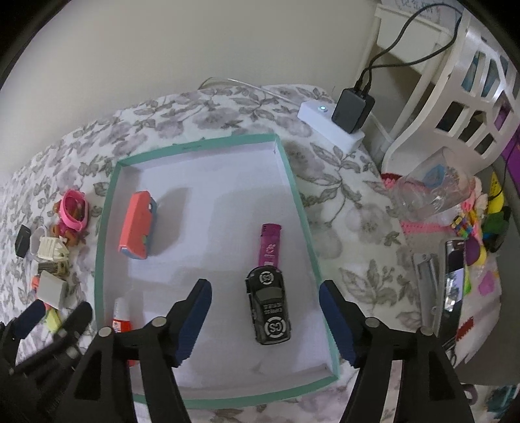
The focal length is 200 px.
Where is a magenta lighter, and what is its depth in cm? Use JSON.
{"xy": [270, 240], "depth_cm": 20.1}
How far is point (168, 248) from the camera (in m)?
0.200
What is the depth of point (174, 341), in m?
0.060
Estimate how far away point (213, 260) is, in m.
0.199
